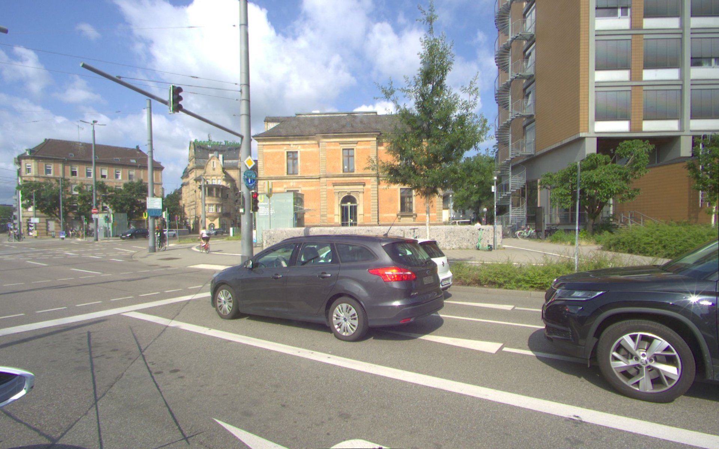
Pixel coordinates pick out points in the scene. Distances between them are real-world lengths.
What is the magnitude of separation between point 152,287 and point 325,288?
24.9 ft

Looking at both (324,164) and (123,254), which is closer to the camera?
(123,254)

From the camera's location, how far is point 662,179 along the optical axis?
24.7 meters

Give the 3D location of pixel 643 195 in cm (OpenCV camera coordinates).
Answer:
(2024, -246, 2621)

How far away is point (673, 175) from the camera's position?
78.4 feet

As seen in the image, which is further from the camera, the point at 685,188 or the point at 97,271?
the point at 685,188

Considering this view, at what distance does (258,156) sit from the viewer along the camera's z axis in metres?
40.1

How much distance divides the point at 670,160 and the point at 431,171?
27760 millimetres

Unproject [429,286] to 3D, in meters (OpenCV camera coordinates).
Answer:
(1.04, 0.79, 5.48)

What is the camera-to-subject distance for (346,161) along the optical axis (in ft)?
148

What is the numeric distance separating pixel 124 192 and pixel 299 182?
53.9 m

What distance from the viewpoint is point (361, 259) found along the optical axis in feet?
19.4

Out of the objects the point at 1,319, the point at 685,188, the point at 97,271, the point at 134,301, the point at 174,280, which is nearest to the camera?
the point at 1,319

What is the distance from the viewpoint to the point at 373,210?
38.9 meters

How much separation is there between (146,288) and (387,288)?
329 inches

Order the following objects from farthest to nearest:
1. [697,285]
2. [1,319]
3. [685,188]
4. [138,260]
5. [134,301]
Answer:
[685,188]
[138,260]
[134,301]
[1,319]
[697,285]

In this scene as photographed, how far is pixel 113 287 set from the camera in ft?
34.5

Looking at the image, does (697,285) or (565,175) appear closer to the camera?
(697,285)

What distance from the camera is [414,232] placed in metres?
20.8

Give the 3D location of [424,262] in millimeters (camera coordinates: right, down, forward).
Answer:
(975, 448, 5513)

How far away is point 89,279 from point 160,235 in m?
16.4

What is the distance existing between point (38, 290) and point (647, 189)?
3336 cm

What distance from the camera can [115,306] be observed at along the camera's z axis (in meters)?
7.70
